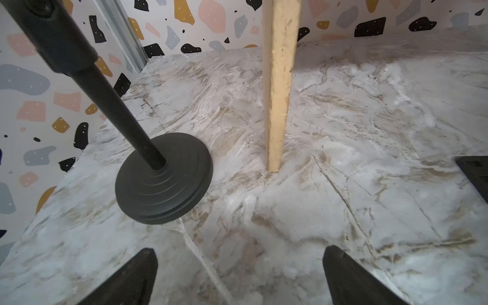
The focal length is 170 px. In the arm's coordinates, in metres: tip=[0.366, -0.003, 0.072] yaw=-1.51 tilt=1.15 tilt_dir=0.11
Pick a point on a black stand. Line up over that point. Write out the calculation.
Black stand: pixel (161, 185)
Going straight down, the gripper lands at: (248, 273)
Error right in the picture ~ -0.090 m
Error up in the picture ~ 0.074 m
Picture right, in the arm's axes = (cos(yaw), sin(yaw)) = (cos(-1.51), sin(-1.51)) = (0.061, -0.998)
Picture up, in the arm's axes = (-sin(yaw), cos(yaw)) = (0.998, 0.061)
Move = error right * picture right + error up * picture up = -0.090 * (0.061, -0.998) + 0.074 * (0.998, 0.061) = (0.068, 0.094) m
Target = tip + move = (0.366, -0.003) + (0.068, 0.094) = (0.434, 0.091) m
Length of the move = sqrt(0.068**2 + 0.094**2) = 0.116 m
Lined up to begin with (within 0.02 m)? 0.116 >= 0.02, so no
